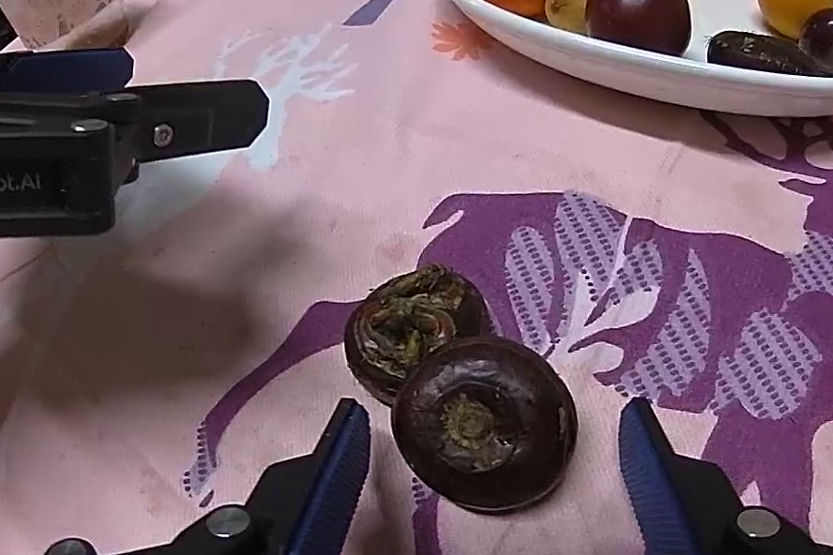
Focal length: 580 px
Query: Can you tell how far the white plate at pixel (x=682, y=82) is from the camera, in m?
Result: 0.168 m.
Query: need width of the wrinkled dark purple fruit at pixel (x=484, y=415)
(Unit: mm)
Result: About 37 mm, judging by the image.
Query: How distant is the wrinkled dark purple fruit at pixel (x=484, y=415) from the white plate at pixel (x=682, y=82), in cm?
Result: Estimated: 12.0 cm.
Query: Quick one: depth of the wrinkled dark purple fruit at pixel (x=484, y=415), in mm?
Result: Somewhere near 113 mm.
